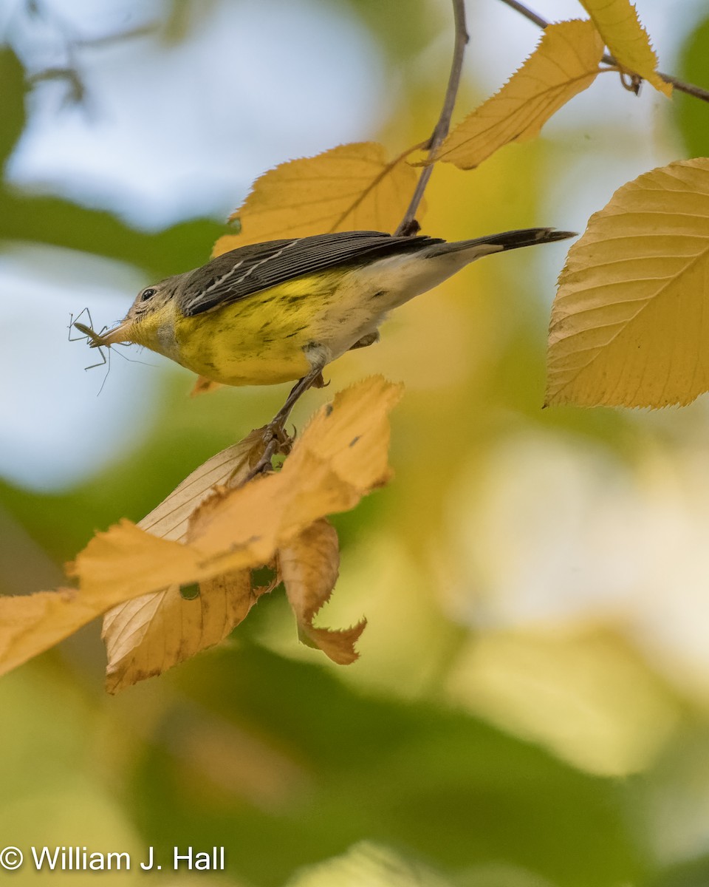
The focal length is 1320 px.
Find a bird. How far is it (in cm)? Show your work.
Position in the image: (295, 298)
Opposite edges: (93, 345), (572, 231)
Span in pixels = √((572 - 93)² + (345 - 231)²) = 492 px
True span ≈ 12.2 cm
Distance = focal length · true span / span in pixels = 1320 · 12.2 / 492 = 32.7 cm
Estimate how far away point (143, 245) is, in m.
0.429
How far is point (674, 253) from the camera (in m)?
0.228
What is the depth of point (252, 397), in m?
0.427
